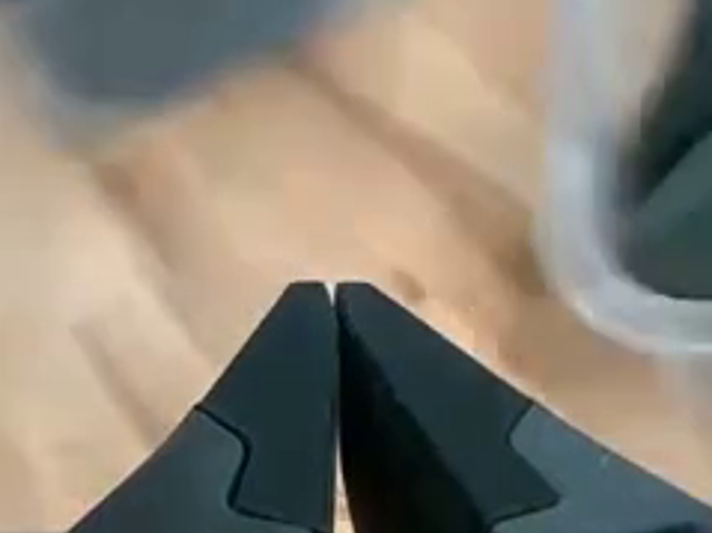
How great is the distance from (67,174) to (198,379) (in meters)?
0.144

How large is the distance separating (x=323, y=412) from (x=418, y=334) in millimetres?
20

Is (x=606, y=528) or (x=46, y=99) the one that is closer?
(x=606, y=528)

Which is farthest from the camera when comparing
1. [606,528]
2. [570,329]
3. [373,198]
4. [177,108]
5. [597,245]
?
[177,108]

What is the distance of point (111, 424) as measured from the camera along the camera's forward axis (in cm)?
42.3

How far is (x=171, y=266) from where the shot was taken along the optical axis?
1.464ft

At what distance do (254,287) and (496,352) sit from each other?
109 millimetres

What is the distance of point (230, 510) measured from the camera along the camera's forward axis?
0.202 ft

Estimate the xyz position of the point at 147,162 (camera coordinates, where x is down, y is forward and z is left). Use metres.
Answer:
(-0.052, 0.476, 0.105)

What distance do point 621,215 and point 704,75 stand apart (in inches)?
2.00

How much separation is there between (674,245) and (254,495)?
18.6 cm

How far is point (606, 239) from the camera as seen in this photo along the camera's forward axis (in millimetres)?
236

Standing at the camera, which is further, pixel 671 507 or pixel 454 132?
pixel 454 132

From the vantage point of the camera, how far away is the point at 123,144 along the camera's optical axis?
486 millimetres

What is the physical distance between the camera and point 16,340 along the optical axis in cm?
45.5

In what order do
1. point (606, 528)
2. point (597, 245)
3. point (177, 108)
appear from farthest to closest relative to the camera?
point (177, 108), point (597, 245), point (606, 528)

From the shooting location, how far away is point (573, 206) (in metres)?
0.240

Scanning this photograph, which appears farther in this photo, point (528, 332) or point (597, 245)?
point (528, 332)

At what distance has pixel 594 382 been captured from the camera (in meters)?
0.372

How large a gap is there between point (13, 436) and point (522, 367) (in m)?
0.227

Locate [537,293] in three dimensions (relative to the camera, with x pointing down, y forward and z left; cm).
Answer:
(1.0, 39.2, -7.0)

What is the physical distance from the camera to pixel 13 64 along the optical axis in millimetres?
421

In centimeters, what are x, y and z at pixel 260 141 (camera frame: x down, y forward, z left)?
(-6.0, 46.2, 4.6)
